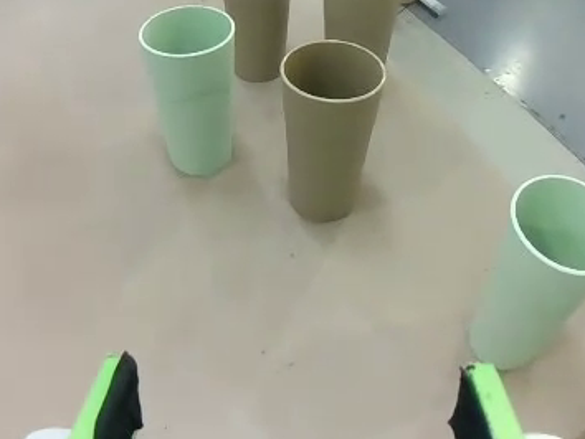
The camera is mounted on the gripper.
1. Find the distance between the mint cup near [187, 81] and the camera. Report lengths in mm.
about 520 millimeters
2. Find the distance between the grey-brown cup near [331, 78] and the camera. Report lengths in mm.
about 530 millimeters
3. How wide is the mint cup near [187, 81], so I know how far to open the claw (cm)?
about 7.2 centimeters
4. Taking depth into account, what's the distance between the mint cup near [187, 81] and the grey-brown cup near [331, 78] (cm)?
about 13.0 centimeters
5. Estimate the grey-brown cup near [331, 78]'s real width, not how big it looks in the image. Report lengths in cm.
about 7.1 centimeters
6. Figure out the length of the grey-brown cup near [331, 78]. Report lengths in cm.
about 17.0 centimeters
